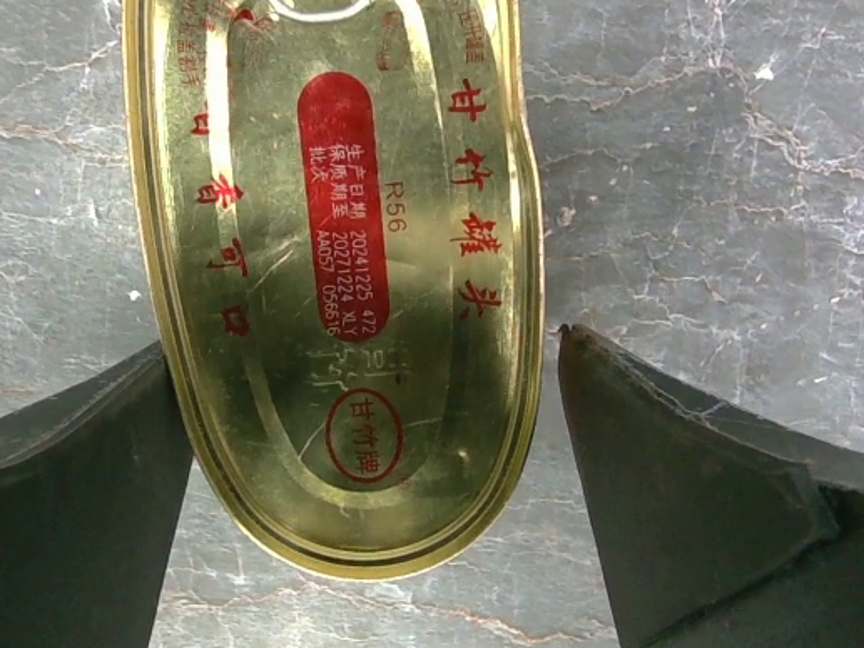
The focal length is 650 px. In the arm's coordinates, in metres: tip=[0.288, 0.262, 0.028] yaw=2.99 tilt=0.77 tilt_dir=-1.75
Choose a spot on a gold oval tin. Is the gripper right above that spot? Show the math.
Gold oval tin: pixel (335, 176)
Spot straight below the gripper: (381, 347)
Gap right in the image ≈ -0.009 m
Gap up in the image ≈ 0.038 m
Image right, in the arm's axes = (cos(yaw), sin(yaw)) = (cos(2.99), sin(2.99)) = (-0.989, 0.151)
Image up, in the arm's axes = (-sin(yaw), cos(yaw)) = (-0.151, -0.989)
Move = gap right * image right + gap up * image up = -0.009 * (-0.989, 0.151) + 0.038 * (-0.151, -0.989) = (0.003, -0.039) m
Target = tip + move = (0.288, 0.262) + (0.003, -0.039) = (0.291, 0.223) m
Length of the move = sqrt(0.003^2 + (-0.039)^2) = 0.039 m
Lined up (within 0.02 m)? 0.039 >= 0.02, so no
